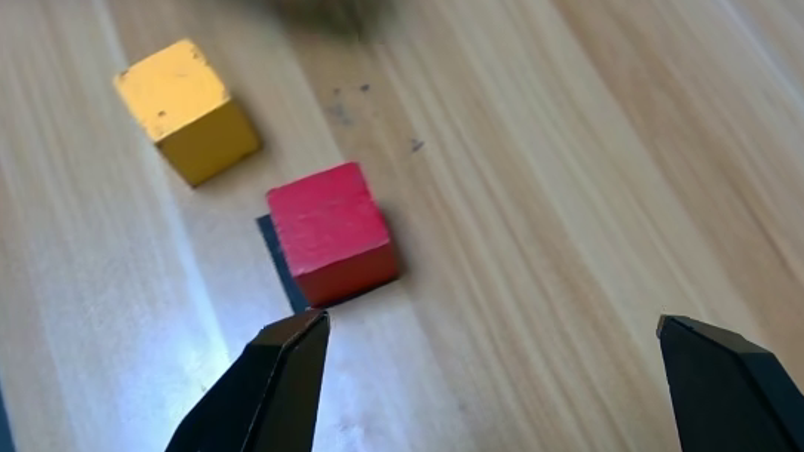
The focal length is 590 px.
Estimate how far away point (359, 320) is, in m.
0.26
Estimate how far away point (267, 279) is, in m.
0.26
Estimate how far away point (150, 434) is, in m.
0.24
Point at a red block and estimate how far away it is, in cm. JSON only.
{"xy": [330, 230], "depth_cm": 22.7}
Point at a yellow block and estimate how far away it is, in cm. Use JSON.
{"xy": [187, 110], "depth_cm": 24.4}
